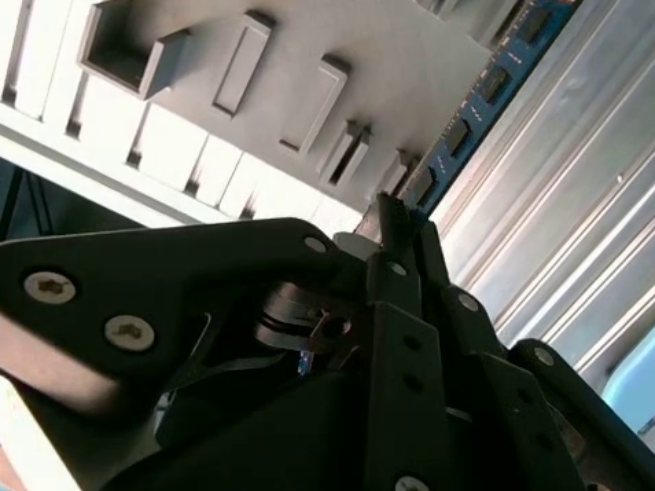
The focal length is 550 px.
point 72,451 depth ... 7.0 centimeters
viewer distance to point 155,32 ... 31.4 centimeters
point 441,487 distance to camera ... 6.9 centimeters
distance camera to point 313,336 ... 11.6 centimeters
point 593,290 range from camera ... 37.5 centimeters
